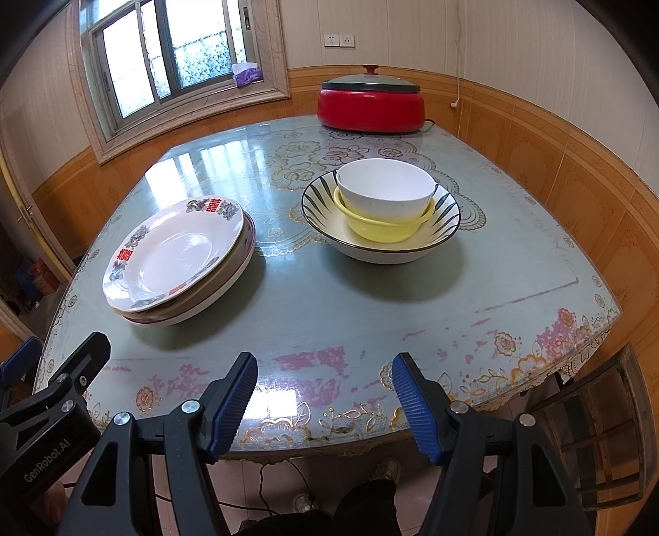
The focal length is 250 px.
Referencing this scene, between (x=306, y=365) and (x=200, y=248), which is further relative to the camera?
(x=200, y=248)

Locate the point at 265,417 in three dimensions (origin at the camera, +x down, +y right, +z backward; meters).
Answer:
(0.105, -0.047, -0.180)

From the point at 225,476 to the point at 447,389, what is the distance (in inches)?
39.24

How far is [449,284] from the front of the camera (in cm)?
25.1

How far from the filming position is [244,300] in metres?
0.255

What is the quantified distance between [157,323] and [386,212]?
9.66 inches

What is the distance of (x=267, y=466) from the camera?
77.2 centimetres

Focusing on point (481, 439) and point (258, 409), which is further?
point (258, 409)

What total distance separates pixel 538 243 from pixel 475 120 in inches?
57.10

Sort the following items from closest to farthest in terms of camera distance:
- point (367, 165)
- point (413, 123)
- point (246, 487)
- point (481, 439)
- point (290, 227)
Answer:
point (481, 439)
point (367, 165)
point (290, 227)
point (413, 123)
point (246, 487)

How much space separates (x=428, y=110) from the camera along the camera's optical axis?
4.098ft

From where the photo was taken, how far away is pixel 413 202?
217 millimetres

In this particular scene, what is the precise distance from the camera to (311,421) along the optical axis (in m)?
0.177

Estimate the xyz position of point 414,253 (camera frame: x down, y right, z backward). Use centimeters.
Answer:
(-3.0, 8.0, -21.4)

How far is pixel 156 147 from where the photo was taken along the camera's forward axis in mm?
1164

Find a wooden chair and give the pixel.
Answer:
(597, 421)

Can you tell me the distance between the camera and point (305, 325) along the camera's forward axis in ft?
0.764

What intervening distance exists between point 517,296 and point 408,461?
2.651 ft
